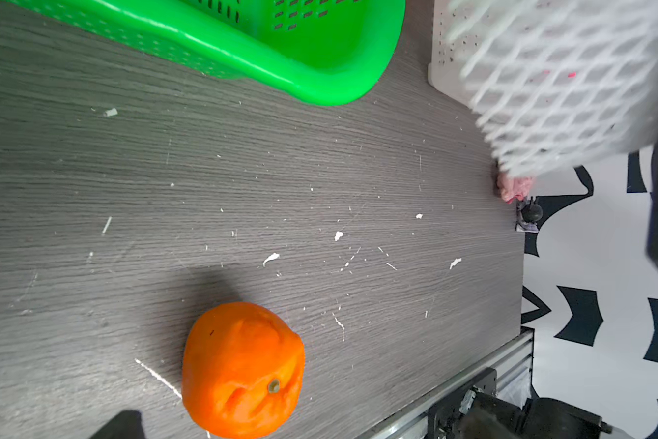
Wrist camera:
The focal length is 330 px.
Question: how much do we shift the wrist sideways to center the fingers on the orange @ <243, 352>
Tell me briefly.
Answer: About 0.026 m to the left, I think.

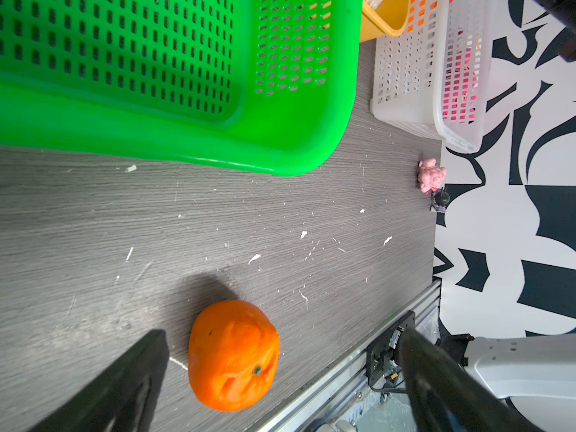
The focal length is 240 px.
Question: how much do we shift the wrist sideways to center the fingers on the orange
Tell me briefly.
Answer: About 0.032 m to the left, I think.

